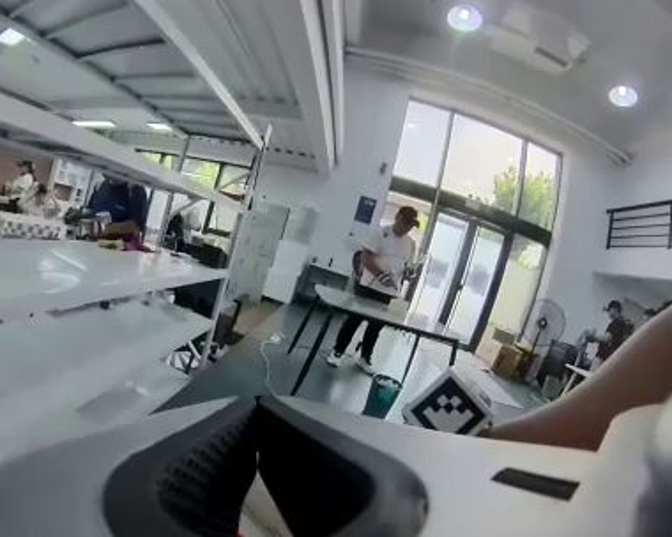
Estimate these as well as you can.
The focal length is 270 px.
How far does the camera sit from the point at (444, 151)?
approximately 492.7 cm

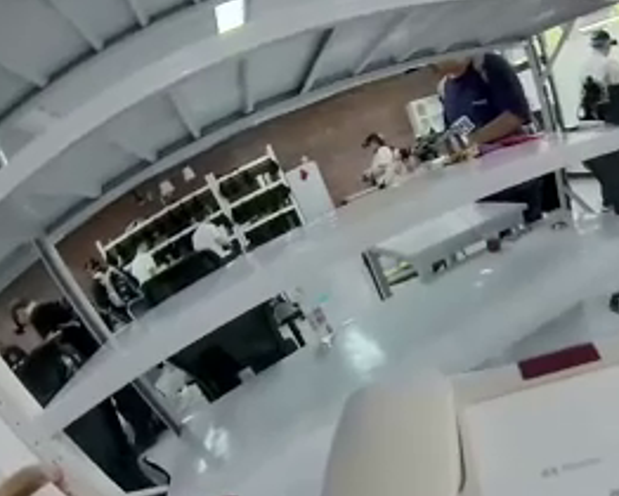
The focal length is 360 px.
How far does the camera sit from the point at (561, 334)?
approximately 133.7 cm

